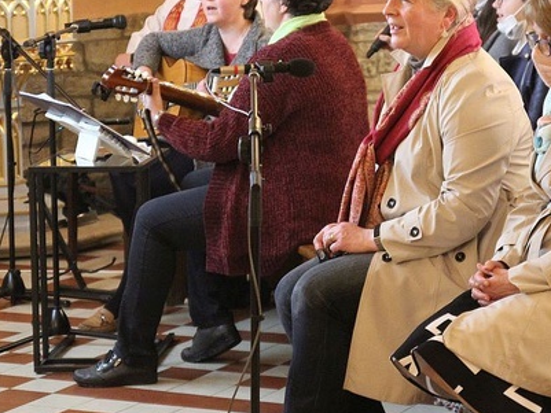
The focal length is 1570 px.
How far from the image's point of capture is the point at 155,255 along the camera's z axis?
5.38 meters

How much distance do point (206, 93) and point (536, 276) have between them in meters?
2.09

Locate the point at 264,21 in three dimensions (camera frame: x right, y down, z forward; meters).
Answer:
(-0.04, -0.67, 5.69)

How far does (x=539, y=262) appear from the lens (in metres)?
3.65

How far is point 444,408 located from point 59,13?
11.5ft

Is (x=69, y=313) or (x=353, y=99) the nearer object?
(x=353, y=99)

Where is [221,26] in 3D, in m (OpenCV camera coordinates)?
(-0.20, -0.68, 5.95)

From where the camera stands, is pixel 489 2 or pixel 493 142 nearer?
pixel 493 142

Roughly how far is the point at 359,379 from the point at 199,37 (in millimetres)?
2347

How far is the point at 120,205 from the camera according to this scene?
6.51 meters

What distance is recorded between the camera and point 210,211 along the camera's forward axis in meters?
5.21

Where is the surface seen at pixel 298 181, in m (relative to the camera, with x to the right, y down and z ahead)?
(0.07, -0.08, 4.99)

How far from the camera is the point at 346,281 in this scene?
4.22 meters

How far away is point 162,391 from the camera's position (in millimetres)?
5321

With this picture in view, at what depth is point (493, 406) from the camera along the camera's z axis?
11.8ft

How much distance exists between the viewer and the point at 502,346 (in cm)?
360

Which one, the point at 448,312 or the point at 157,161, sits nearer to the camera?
the point at 448,312

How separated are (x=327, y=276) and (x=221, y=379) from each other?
52.4 inches

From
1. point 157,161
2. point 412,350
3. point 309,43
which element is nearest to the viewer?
point 412,350

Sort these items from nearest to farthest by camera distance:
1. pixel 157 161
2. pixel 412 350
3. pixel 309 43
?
1. pixel 412 350
2. pixel 309 43
3. pixel 157 161

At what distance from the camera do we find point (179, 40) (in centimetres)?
623

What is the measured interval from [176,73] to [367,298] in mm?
2330

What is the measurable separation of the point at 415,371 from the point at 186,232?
1.76 meters
